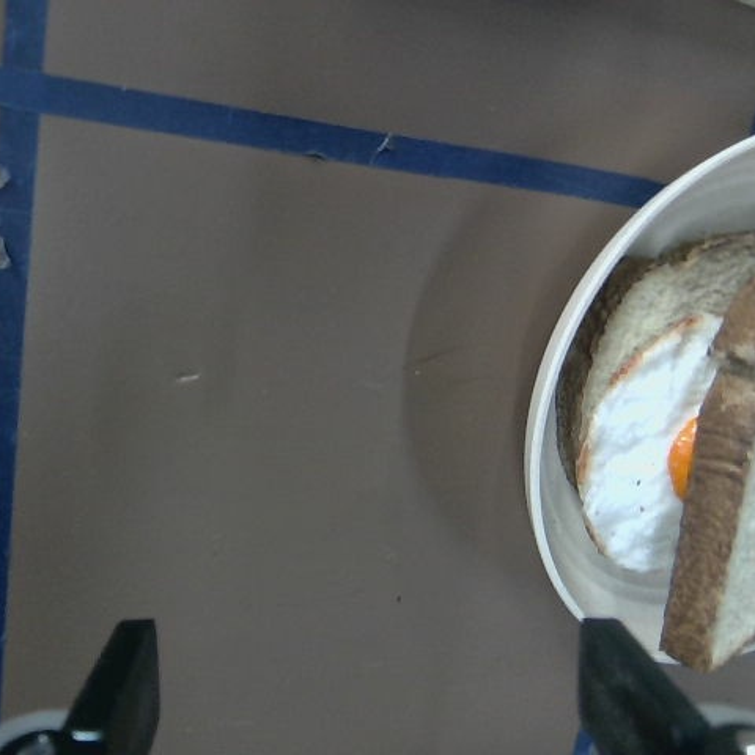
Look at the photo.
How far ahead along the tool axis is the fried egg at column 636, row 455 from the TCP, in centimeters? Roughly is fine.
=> Approx. 9 centimeters
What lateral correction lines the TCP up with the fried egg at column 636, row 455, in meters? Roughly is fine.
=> 0.10 meters right
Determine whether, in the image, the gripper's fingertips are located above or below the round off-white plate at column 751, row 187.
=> Below
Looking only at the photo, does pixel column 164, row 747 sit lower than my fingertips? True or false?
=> True
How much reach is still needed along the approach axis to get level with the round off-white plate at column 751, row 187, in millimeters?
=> Approx. 93 millimeters
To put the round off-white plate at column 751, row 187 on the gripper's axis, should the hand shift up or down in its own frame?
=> Up
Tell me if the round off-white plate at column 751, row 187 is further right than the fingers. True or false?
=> True
